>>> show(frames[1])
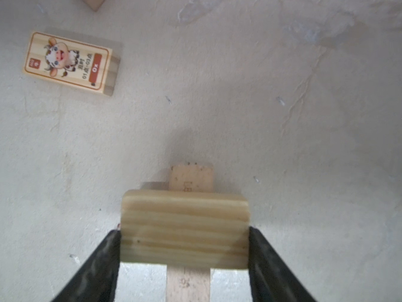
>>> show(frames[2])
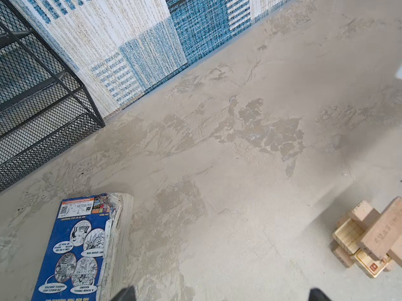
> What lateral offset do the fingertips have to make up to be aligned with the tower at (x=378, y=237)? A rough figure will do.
7 inches right
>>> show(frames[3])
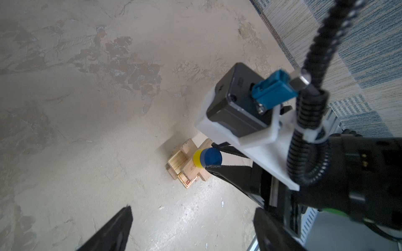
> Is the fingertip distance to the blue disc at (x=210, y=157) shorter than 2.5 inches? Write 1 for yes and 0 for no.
0
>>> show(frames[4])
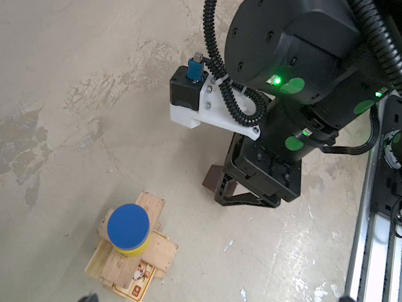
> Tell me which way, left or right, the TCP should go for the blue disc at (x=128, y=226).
Left
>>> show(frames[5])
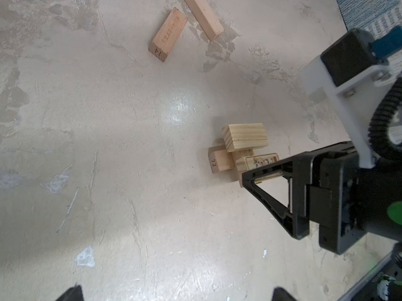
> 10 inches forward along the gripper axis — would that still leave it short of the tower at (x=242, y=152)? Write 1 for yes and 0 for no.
0
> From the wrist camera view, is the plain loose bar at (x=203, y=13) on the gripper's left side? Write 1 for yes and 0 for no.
0
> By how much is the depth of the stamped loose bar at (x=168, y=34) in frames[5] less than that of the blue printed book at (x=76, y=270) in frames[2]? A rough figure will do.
2 inches
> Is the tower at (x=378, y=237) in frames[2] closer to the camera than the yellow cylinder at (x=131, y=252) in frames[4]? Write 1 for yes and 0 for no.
0
